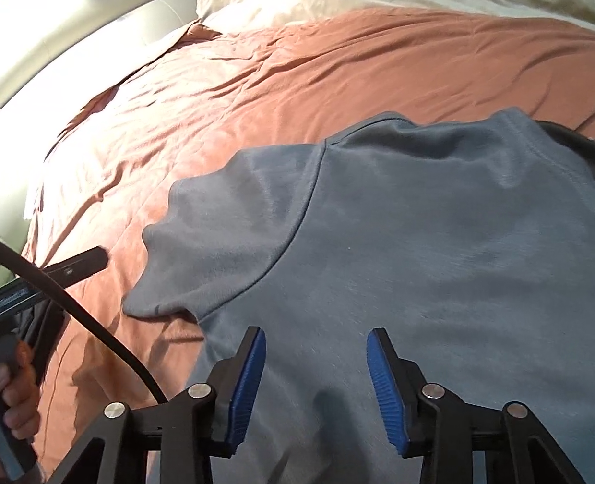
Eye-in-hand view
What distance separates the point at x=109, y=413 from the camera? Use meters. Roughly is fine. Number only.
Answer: 0.06
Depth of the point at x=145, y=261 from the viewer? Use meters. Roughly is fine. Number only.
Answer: 0.35
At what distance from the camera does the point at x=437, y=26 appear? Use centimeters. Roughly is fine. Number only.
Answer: 42
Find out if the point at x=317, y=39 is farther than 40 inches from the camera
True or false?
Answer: False.
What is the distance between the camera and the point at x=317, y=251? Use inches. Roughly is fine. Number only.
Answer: 10
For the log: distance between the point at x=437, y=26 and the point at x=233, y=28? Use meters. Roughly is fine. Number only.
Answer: 0.57
